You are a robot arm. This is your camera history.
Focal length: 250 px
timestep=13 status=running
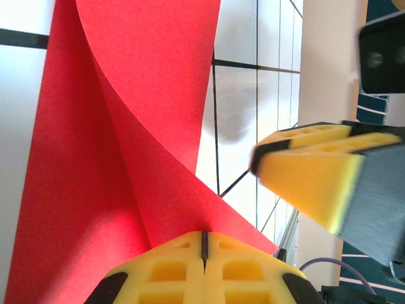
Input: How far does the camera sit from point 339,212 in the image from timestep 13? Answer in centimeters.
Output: Around 10.2 centimetres.
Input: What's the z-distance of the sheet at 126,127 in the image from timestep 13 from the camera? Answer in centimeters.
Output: Around 9.3 centimetres.
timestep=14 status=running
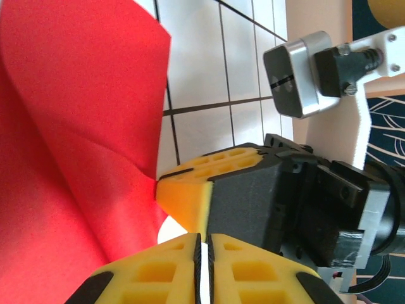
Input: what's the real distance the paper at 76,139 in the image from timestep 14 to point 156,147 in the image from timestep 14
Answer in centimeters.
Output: Around 5.6 centimetres.
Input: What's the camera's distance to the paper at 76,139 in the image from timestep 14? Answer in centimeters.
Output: Around 12.0 centimetres.
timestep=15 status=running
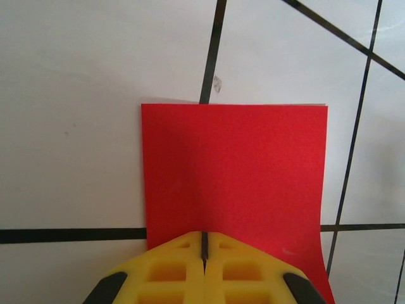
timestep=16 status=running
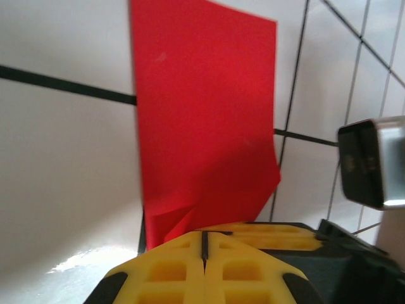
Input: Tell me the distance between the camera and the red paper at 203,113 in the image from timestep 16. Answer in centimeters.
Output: Around 12.3 centimetres.
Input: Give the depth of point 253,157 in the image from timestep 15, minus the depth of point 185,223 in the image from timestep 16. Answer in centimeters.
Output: -2.2 centimetres.
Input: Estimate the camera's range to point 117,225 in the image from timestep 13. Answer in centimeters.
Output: Around 10.3 centimetres.
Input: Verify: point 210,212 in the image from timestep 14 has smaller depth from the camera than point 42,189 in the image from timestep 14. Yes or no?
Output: No.
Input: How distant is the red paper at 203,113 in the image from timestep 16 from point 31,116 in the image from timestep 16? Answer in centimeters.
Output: Around 7.1 centimetres.
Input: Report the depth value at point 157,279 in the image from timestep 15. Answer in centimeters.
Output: Around 7.4 centimetres.
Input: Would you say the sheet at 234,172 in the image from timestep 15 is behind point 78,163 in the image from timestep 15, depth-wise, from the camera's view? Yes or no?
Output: Yes.
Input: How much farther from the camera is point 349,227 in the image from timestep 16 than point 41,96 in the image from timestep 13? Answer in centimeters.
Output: 21.5 centimetres.
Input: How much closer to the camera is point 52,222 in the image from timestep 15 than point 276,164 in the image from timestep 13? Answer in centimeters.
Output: 4.6 centimetres.
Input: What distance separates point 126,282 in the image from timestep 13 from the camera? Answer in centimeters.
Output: Around 6.1 centimetres.
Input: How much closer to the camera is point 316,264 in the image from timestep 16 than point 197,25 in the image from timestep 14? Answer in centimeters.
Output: 11.8 centimetres.
